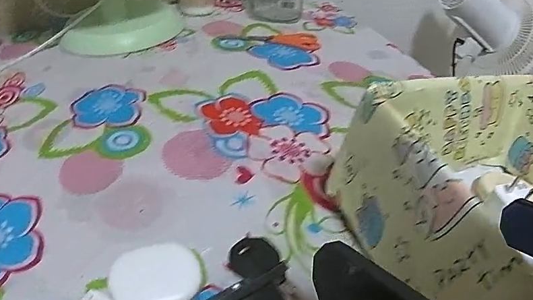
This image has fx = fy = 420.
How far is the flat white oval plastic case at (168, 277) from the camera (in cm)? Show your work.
Physical size ≈ 5.5 cm
Endpoints: (109, 295), (202, 267)
Size in the image = √((202 - 109)² + (295 - 267)²) = 97 px
Depth = focal length × physical size / size in the image = 420 × 5.5 / 97 = 23.8 cm
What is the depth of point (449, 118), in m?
0.252
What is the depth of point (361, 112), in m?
0.226
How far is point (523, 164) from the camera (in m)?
0.285
